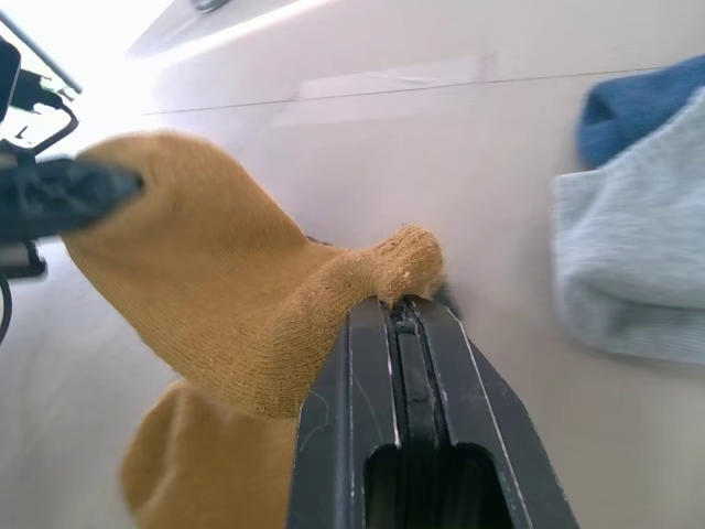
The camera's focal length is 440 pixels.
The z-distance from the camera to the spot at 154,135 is 16 cm.
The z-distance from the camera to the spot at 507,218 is 21 cm.
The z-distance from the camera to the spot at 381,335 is 7 cm.
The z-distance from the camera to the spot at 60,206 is 16 cm.
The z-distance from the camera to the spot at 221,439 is 18 cm.
